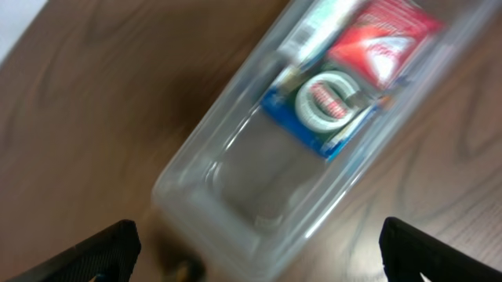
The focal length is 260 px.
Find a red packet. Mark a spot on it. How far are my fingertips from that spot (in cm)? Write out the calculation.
Where the fingertips would meet: pixel (250, 231), depth ≈ 9.5 cm
Red packet: pixel (393, 30), depth ≈ 22.6 cm
Ahead = object depth - fingertip depth = 22.6 - 9.5 = 13.1 cm
Right of the fingertips ≈ 12.7 cm
Down from the fingertips ≈ -13.4 cm
Distance = √(ahead² + right² + down²) = √(13.1² + 12.7² + (-13.4)²) = 22.6 cm
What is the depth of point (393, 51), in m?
0.227
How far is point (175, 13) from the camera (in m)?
0.349
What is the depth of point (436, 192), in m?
0.280
